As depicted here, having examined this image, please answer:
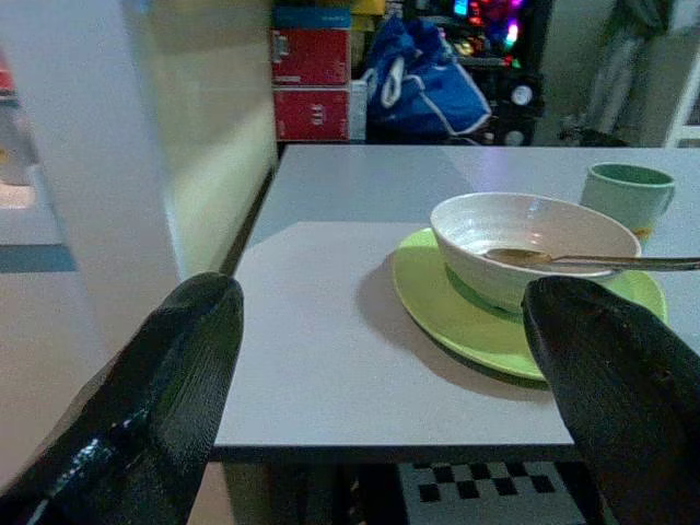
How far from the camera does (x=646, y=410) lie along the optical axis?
0.211 ft

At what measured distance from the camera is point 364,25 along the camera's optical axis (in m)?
0.927

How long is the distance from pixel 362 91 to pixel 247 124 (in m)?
0.307

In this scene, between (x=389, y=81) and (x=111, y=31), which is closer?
(x=111, y=31)

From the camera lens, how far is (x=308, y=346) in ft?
1.052

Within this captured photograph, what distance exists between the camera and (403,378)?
28.9cm

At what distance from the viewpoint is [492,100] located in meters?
1.099

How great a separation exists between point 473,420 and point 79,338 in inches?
14.42

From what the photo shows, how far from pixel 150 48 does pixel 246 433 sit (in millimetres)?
276

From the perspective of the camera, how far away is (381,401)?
0.273 meters

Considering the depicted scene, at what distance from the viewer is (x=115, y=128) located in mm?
316

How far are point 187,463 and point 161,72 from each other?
0.342m

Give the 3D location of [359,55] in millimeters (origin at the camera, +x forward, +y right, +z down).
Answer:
(938, 26, -427)

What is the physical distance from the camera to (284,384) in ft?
0.941

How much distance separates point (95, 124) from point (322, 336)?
0.223 meters

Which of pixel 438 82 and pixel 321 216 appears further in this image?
pixel 438 82

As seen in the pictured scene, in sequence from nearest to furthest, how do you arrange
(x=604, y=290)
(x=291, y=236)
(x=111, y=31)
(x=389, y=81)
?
(x=604, y=290) < (x=111, y=31) < (x=291, y=236) < (x=389, y=81)

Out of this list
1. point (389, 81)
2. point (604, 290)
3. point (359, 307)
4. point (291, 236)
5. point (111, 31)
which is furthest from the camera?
point (389, 81)

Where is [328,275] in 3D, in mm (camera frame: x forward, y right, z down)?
(409, -17, 17)

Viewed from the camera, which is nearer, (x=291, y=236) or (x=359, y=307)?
(x=359, y=307)

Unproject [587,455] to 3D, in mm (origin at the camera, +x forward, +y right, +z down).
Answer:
(80, 44, 36)

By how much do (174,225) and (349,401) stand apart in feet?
0.680

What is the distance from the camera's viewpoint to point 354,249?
453 mm
